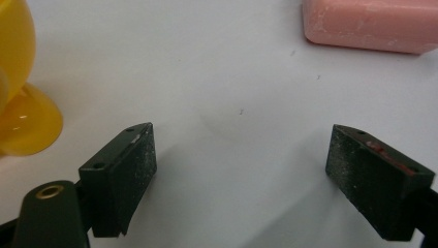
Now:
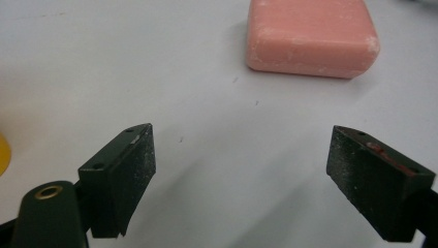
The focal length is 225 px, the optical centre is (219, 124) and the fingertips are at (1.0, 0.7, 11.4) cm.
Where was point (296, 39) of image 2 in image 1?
[371, 5]
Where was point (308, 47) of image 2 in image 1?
[384, 14]
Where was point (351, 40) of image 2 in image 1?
[435, 6]
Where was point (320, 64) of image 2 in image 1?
[392, 36]
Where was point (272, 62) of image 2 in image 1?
[337, 33]
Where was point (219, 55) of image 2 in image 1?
[273, 27]
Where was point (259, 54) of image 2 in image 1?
[326, 23]
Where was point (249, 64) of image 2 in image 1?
[309, 36]
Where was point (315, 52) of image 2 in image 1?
[390, 20]
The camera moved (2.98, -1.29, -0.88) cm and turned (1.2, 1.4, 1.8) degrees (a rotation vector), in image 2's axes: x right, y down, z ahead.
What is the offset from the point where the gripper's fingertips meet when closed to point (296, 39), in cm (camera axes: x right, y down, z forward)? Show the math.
Same point in image 1: (371, 5)
Lens distortion: small
With the camera's turn undone = (371, 5) rotated by (-1.2, -1.4, -1.8) degrees = (358, 8)
Disparity in x = 358 - 296 = 62 px
Pixels from centre = 358 - 219 = 139 px
Depth = (focal length · move right - pixels from centre · move ahead) / disparity = (225 · 2.98 - 139 · (-0.88)) / 62 = (670.5 - (-122.32)) / 62 = 792.82 / 62 = 12.8 cm
Right of the camera = (x - centre x) · depth / focal length = (296 - 219) · 12.8 / 225 = 4.4 cm
Down from the camera = (y - centre y) · depth / focal length = (39 - 124) · 12.8 / 225 = -4.8 cm
From the fingertips = (right, down, depth) - fingertips = (4.4, -4.8, 12.8) - (1.0, 0.7, 11.4) = (3.4, -5.5, 1.4) cm
Between the fingers? no
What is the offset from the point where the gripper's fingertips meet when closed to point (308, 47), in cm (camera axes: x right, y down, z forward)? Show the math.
Same point in image 1: (384, 14)
Lens distortion: small
With the camera's turn undone = (384, 14) rotated by (-1.2, -1.4, -1.8) degrees = (371, 17)
Disparity in x = 371 - 308 = 63 px
Pixels from centre = 371 - 219 = 152 px
Depth = (focal length · move right - pixels from centre · move ahead) / disparity = (225 · 2.98 - 152 · (-0.88)) / 63 = (670.5 - (-133.76)) / 63 = 804.26 / 63 = 12.8 cm
Right of the camera = (x - centre x) · depth / focal length = (308 - 219) · 12.8 / 225 = 5.1 cm
Down from the camera = (y - centre y) · depth / focal length = (47 - 124) · 12.8 / 225 = -4.4 cm
From the fingertips = (right, down, depth) - fingertips = (5.1, -4.4, 12.8) - (1.0, 0.7, 11.4) = (4.1, -5.1, 1.4) cm
Between the fingers? no
